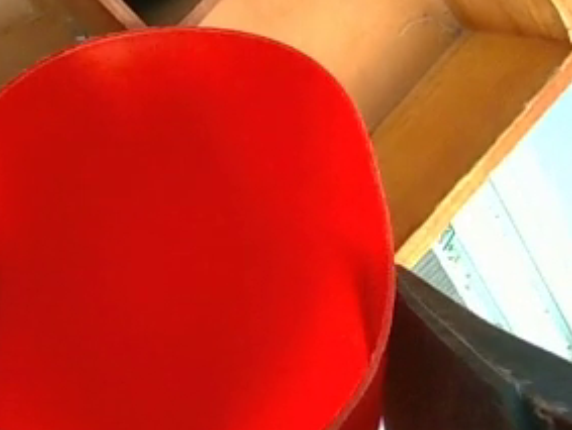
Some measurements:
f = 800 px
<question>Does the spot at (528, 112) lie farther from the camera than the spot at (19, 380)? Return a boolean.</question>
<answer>True</answer>
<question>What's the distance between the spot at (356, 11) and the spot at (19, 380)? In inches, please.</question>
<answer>5.6</answer>
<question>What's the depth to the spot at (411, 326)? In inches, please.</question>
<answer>4.4</answer>
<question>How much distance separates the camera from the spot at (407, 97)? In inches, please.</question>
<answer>9.5</answer>
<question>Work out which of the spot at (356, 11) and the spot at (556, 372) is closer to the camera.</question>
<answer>spot at (556, 372)</answer>
